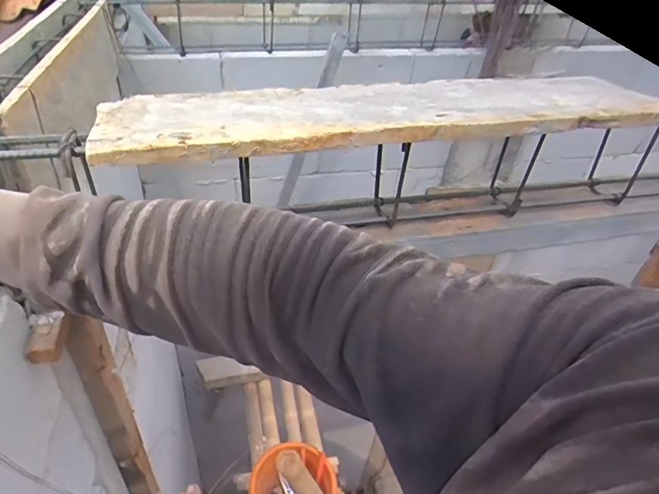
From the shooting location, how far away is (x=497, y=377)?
25.6 cm

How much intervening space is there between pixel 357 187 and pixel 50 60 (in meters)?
1.11

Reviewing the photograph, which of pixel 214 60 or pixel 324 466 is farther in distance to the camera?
pixel 324 466

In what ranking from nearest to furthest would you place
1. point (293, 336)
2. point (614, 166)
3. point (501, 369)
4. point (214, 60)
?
point (501, 369) < point (293, 336) < point (214, 60) < point (614, 166)

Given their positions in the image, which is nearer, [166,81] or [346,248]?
[346,248]

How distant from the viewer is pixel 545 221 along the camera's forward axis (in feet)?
2.40

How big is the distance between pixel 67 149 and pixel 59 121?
0.27 meters

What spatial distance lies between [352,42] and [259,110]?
961 millimetres

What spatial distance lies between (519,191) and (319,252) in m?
0.53

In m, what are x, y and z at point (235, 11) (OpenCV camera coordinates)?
(-0.424, -1.055, 1.969)

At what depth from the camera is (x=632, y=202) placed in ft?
2.58

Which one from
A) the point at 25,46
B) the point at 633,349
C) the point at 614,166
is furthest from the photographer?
the point at 614,166

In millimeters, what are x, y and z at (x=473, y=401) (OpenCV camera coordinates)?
(82, 89, 266)

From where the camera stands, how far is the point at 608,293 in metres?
0.26

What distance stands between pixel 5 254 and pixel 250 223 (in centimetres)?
16.3

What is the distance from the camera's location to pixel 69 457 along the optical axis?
619mm

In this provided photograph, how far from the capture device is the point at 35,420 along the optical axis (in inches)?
20.61

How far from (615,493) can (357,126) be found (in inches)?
14.72

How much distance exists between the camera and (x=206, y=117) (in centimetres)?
47.7

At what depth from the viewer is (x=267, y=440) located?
162.7 centimetres

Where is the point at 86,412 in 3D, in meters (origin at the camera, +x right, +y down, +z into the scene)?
(-0.400, 0.272, 0.700)

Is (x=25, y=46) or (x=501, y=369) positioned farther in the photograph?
(x=25, y=46)

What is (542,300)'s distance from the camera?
26.7cm
